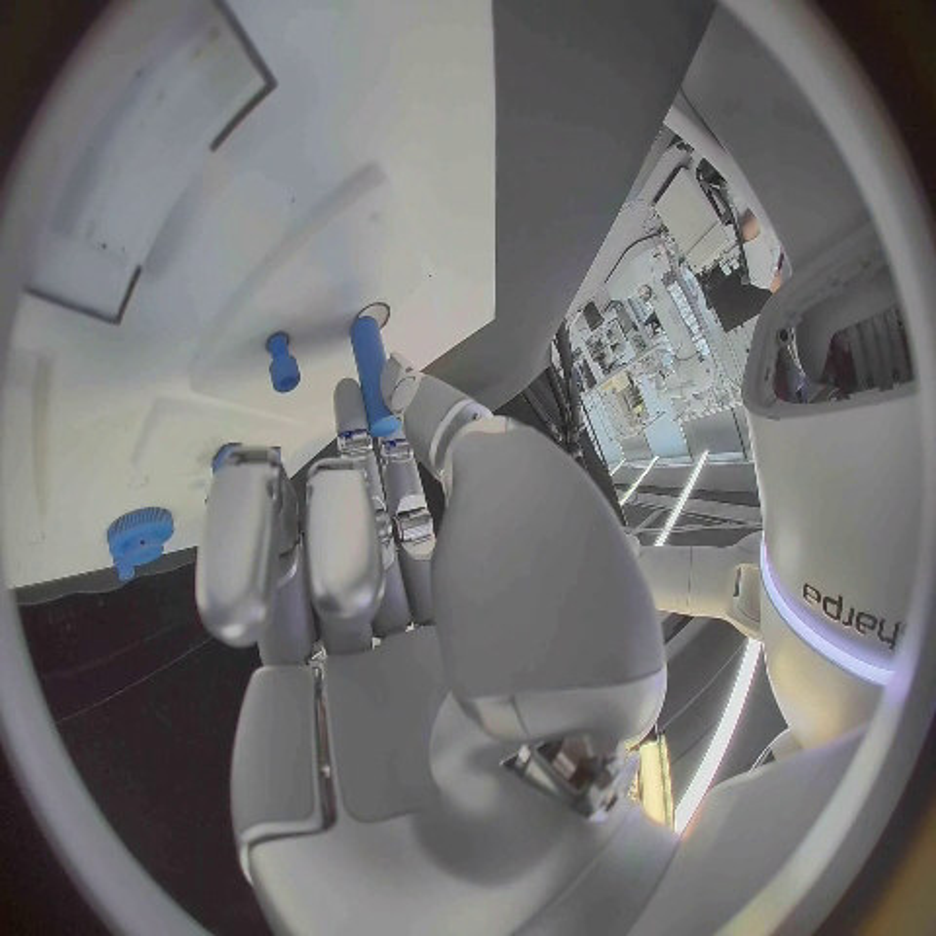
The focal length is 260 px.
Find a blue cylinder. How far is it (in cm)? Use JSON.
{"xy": [365, 332], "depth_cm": 12.3}
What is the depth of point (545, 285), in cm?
22.7
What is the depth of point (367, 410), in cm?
12.1
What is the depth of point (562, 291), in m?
0.260
